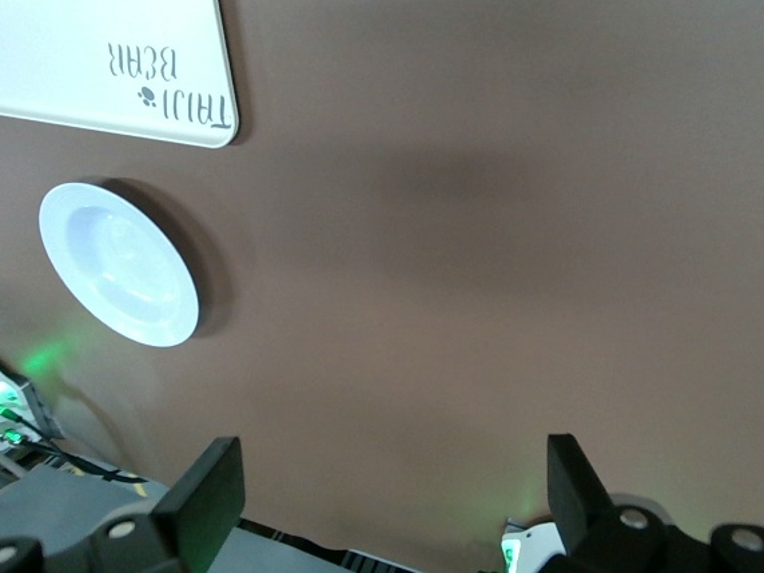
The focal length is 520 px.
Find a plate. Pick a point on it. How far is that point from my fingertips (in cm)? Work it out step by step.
Where the fingertips would meet: pixel (396, 442), depth ~ 16.4 cm
Plate: pixel (116, 262), depth ~ 62.6 cm
Forward = object depth - fingertip depth = 62.6 - 16.4 = 46.2 cm
Right of the fingertips ~ -37.2 cm
Down from the fingertips ~ -5.0 cm
Total distance = sqrt(forward**2 + right**2 + down**2) = sqrt(46.2**2 + (-37.2)**2 + (-5.0)**2) = 59.5 cm
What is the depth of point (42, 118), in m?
0.539
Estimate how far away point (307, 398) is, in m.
0.644
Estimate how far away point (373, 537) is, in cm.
76.0
